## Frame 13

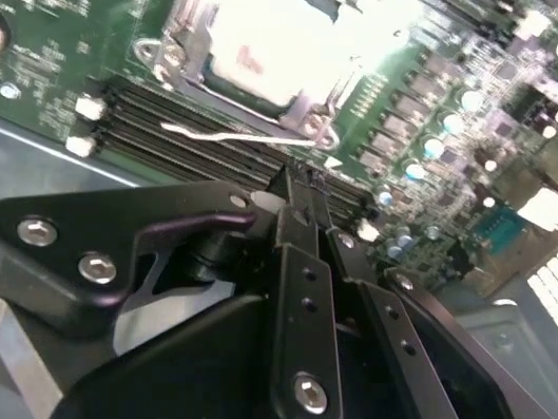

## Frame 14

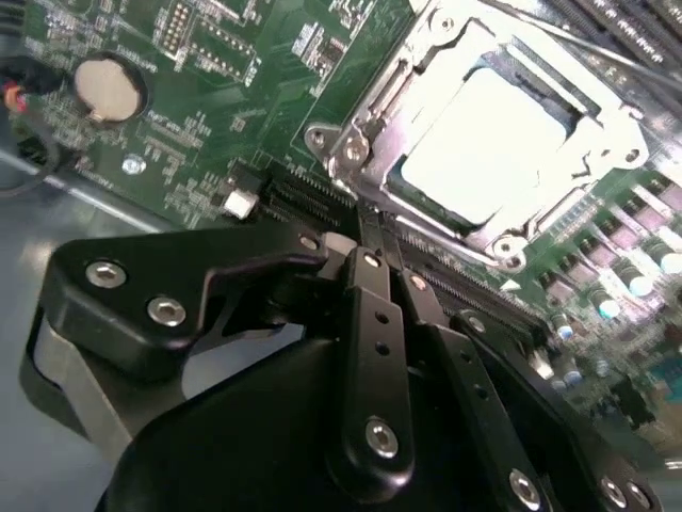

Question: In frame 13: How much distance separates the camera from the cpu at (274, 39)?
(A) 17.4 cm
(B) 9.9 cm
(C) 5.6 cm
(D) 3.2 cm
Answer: A

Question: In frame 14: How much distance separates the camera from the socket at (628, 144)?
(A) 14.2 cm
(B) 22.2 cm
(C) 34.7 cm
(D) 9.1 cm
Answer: A

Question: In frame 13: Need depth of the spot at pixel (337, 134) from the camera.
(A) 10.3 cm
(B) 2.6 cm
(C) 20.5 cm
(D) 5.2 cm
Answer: C

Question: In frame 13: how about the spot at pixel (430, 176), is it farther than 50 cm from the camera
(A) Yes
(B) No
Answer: B

